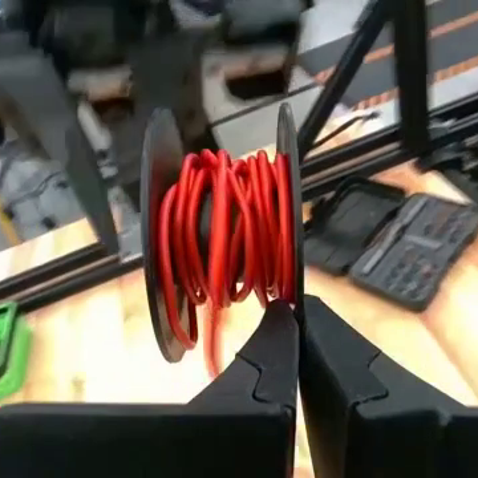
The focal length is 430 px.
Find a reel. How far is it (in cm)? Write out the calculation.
Location: (169, 339)
Edge pixels: (143, 237), (302, 229)
Size in the image = sqrt((302 - 143)^2 + (237 - 229)^2) = 159 px
Real size: about 4.0 cm
Distance from the camera = focal length * real size / size in the image = 430 * 4.0 / 159 = 10.8 cm
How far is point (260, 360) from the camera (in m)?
0.070
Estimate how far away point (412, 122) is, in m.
0.586
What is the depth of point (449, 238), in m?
0.481
